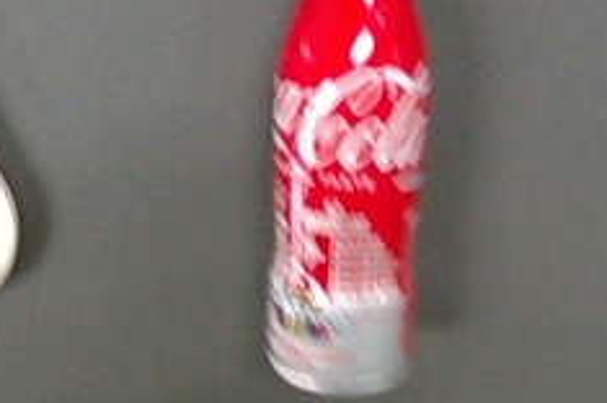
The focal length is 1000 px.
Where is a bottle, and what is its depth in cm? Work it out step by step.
Position in the image: (352, 122)
Opposite edges: (272, 110), (426, 122)
Size in the image = √((426 − 272)² + (122 − 110)²) = 154 px
Real size ≈ 5.2 cm
Distance = focal length × real size ÷ size in the image = 1000 × 5.2 ÷ 154 = 33.8 cm
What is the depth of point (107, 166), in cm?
38.0
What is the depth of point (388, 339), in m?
0.35
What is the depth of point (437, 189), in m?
0.38
